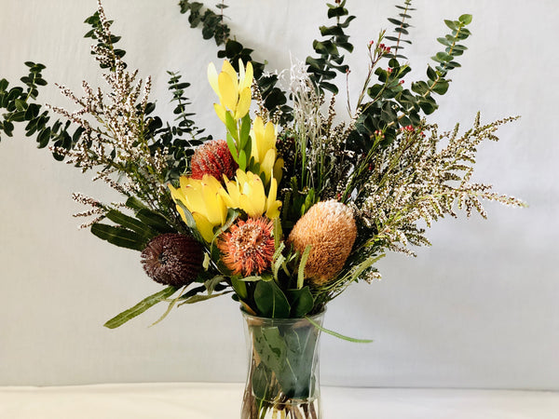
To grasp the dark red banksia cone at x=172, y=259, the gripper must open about 72 mm.
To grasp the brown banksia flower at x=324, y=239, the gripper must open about 73 mm.
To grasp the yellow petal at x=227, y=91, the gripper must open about 20 mm.
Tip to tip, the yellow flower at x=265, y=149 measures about 83 mm.
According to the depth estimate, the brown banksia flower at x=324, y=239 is 1033 mm from the camera.
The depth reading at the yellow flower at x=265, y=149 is 1101 mm.
